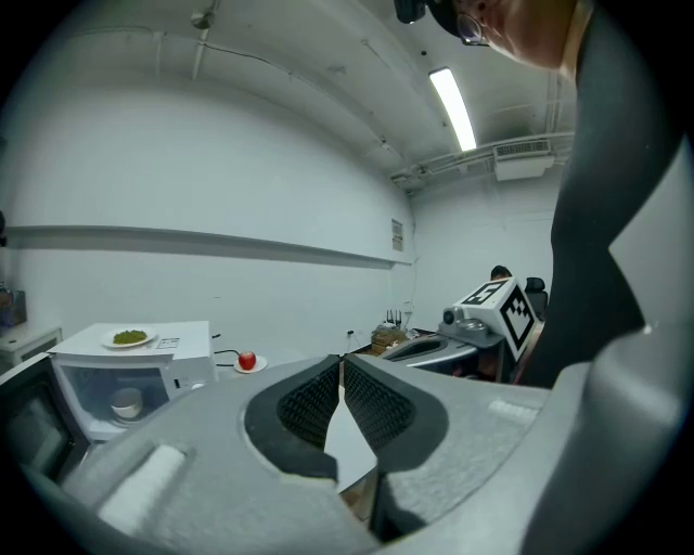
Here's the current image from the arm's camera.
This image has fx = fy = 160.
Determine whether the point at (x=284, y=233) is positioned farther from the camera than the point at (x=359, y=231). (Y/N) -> N
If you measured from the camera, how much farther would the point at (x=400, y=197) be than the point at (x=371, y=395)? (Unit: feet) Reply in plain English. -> About 10 feet.
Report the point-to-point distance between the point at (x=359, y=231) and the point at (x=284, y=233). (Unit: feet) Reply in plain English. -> They're about 4 feet apart.
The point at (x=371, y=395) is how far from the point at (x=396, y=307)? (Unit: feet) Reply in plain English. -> approx 10 feet
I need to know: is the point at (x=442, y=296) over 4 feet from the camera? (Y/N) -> Y
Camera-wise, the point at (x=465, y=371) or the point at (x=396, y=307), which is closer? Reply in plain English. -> That's the point at (x=465, y=371).
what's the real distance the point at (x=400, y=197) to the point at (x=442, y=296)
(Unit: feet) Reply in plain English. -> Roughly 7 feet.
